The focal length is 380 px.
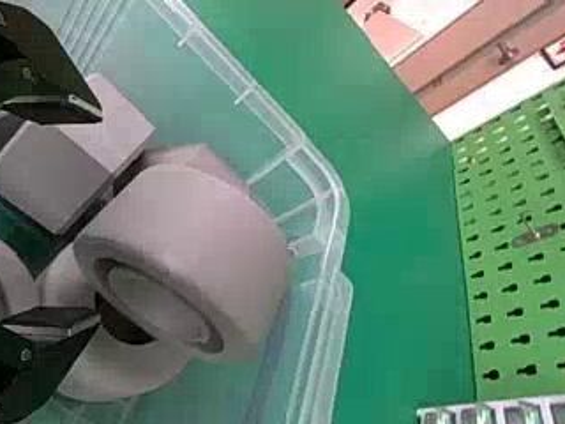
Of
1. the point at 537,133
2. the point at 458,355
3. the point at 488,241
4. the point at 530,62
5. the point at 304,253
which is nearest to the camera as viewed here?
the point at 304,253

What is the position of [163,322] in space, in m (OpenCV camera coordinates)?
(-0.060, 0.055, 0.187)

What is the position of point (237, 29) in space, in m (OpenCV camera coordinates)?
(-0.068, -0.274, 0.570)

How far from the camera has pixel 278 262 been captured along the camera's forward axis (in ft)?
0.559

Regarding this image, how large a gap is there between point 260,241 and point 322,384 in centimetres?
7.6

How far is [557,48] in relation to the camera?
49.72 inches

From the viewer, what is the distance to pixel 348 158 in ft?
2.061

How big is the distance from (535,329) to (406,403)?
272 millimetres

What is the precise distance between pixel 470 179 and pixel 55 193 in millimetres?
933

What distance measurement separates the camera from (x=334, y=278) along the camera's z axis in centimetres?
21.9

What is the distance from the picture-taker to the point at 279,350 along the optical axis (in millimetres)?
191

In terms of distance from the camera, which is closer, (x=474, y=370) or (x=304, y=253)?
(x=304, y=253)

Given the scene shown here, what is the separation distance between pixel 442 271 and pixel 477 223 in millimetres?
202

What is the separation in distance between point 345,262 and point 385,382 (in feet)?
0.483

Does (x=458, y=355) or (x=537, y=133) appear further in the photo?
(x=537, y=133)

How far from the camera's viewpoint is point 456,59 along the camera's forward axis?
1.735m

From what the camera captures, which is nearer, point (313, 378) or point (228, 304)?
point (228, 304)

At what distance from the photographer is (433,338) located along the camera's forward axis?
0.557m

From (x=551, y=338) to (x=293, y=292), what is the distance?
52.7 centimetres

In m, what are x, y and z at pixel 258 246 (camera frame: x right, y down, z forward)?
(-0.011, 0.015, 0.166)

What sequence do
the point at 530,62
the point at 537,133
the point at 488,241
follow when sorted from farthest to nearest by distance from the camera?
1. the point at 530,62
2. the point at 537,133
3. the point at 488,241

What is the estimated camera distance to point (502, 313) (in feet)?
2.082

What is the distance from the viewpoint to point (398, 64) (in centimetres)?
228.2
